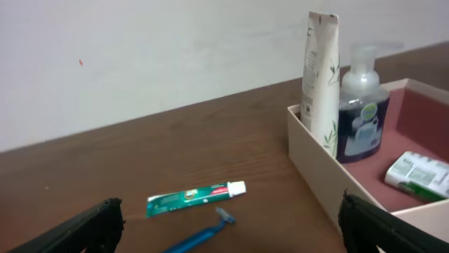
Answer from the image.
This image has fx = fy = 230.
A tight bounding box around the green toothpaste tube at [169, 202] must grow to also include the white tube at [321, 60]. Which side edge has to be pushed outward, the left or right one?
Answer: Right.
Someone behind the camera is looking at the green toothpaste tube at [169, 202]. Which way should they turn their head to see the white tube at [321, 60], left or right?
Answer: Right.
